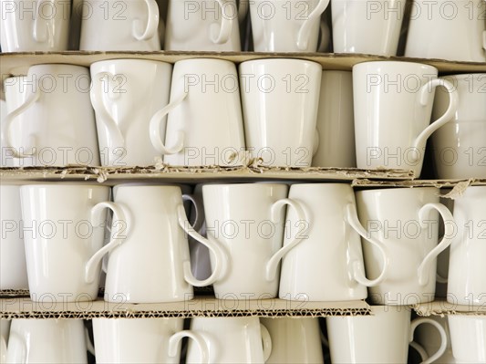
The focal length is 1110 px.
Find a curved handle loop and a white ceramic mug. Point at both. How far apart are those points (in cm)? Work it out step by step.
Curved handle loop: at (288, 245), depth ~ 105.4 cm
White ceramic mug: at (248, 236), depth ~ 105.4 cm
Difference in the image plane ~ 3.9 cm
Depth difference = 105.4 - 105.4 = 0.0 cm
Distance = sqrt(difference in the image plane**2 + depth difference**2) = sqrt(3.9**2 + 0.0**2) = 3.9 cm
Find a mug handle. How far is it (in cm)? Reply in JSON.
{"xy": [207, 243], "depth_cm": 105.1}
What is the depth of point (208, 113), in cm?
105.0
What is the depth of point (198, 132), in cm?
104.6
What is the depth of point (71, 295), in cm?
104.8
